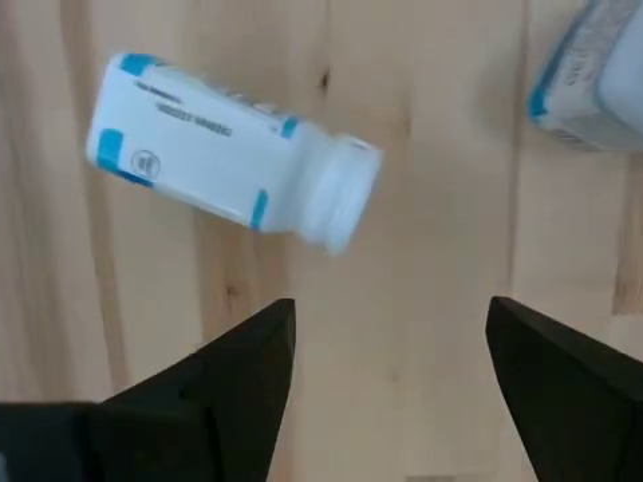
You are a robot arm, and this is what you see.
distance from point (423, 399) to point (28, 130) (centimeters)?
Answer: 19.6 cm.
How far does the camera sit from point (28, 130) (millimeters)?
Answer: 179 mm.
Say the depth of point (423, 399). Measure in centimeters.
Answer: 19.0 cm.
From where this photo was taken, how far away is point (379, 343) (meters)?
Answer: 0.186 m.
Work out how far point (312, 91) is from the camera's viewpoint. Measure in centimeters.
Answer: 16.7 cm.
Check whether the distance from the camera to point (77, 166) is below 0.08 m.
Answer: No.
